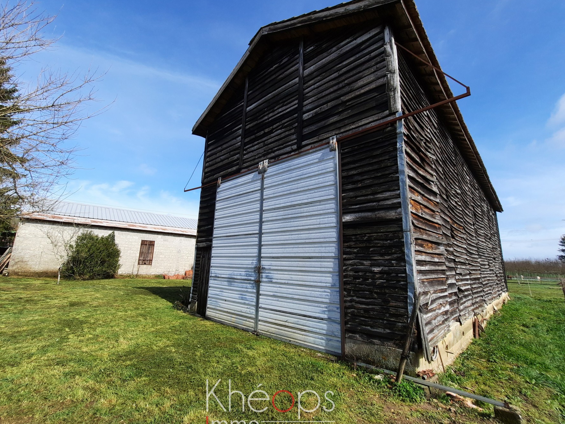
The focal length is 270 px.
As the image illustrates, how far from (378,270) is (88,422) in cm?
513

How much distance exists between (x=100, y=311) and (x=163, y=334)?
3717 millimetres

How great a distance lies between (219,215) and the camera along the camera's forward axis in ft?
33.1

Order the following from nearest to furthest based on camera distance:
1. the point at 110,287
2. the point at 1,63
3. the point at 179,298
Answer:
1. the point at 1,63
2. the point at 179,298
3. the point at 110,287

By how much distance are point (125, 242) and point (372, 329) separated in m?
21.2

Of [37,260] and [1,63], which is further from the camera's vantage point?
[37,260]

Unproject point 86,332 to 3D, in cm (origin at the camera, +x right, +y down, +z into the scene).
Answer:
(-510, 310, 680)

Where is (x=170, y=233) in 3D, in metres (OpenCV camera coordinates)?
(-9.89, 1.83, 23.04)

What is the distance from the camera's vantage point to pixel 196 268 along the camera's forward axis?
35.8 feet

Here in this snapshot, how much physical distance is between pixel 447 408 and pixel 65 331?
333 inches

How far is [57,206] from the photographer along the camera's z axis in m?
19.9

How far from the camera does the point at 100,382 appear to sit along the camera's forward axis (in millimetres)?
4307

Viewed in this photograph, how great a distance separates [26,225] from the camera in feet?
56.2

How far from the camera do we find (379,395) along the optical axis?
14.7 feet

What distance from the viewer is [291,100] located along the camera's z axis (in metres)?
8.15

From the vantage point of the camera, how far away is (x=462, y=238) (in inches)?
387

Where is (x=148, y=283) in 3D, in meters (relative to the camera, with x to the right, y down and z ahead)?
(-9.33, 4.93, 18.22)

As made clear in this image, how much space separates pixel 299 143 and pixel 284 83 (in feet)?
8.05

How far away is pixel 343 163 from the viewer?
6523mm

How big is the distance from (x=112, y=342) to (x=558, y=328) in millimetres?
14832

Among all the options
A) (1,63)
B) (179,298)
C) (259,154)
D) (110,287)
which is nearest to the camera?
(1,63)

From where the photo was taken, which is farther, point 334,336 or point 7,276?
point 7,276

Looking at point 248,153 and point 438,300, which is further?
point 248,153
